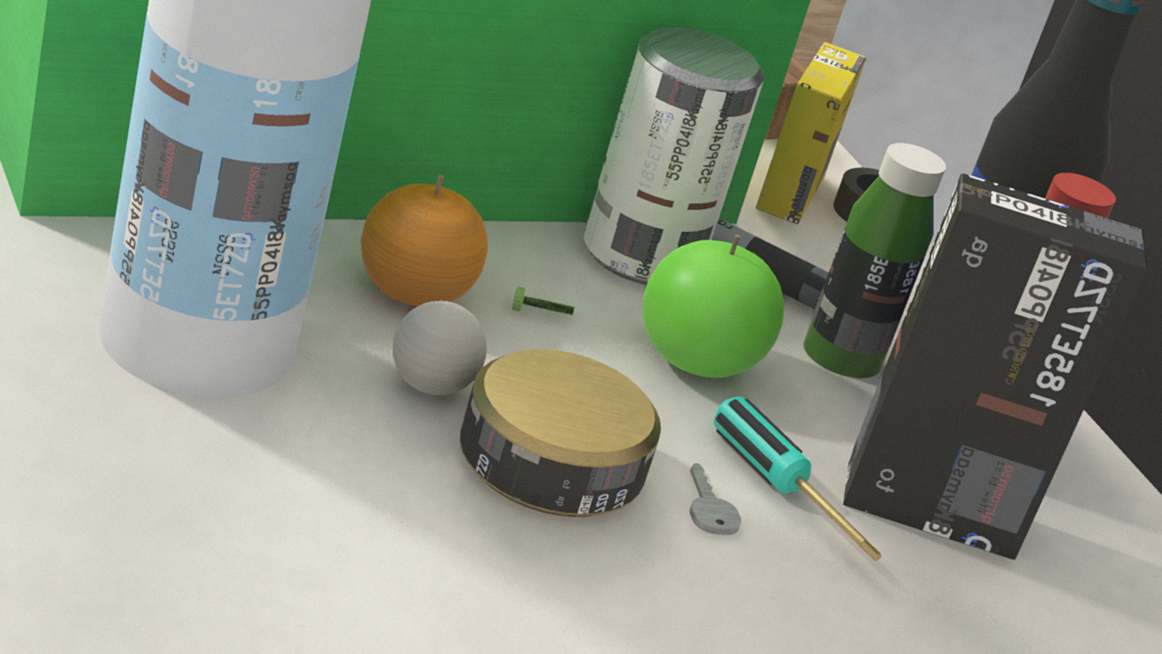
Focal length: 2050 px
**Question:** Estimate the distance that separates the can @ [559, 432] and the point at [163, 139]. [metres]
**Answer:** ~0.205m

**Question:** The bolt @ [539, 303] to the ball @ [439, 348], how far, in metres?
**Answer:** ~0.117m

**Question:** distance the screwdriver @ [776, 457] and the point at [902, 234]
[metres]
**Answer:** ~0.144m

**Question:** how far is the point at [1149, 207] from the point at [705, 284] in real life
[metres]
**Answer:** ~0.659m

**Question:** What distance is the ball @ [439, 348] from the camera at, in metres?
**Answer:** ~0.907m

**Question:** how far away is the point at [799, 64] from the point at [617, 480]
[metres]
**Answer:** ~0.481m

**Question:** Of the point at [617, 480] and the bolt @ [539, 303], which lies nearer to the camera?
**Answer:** the point at [617, 480]

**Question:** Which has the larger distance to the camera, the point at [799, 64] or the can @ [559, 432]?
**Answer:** the point at [799, 64]

